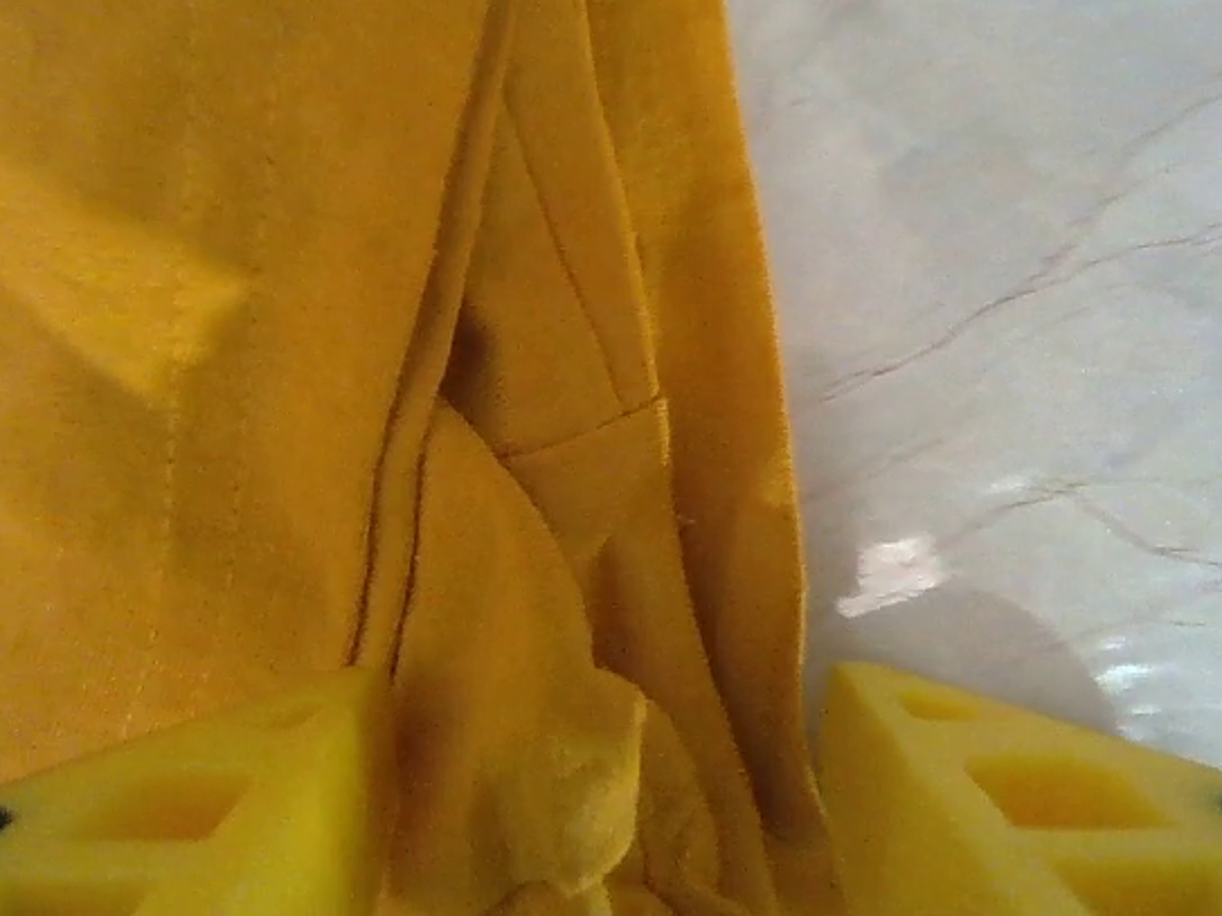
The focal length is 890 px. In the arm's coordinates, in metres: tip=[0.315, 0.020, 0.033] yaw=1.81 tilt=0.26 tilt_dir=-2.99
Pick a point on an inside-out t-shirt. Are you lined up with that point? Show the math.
Inside-out t-shirt: pixel (221, 286)
Going straight down, the gripper lands at: (606, 712)
Error right in the image ≈ -0.043 m
Error up in the image ≈ 0.043 m
Image right, in the arm's axes = (cos(yaw), sin(yaw)) = (cos(1.81), sin(1.81)) = (-0.237, 0.972)
Image up, in the arm's axes = (-sin(yaw), cos(yaw)) = (-0.972, -0.237)
Move = error right × image right + error up × image up = -0.043 × (-0.237, 0.972) + 0.043 × (-0.972, -0.237) = (-0.032, -0.052) m
Target = tip + move = (0.315, 0.020) + (-0.032, -0.052) = (0.283, -0.032) m
Length of the move = √((-0.032)² + (-0.052)²) = 0.061 m
Lined up (within 0.02 m)? 0.061 ≥ 0.02, so no
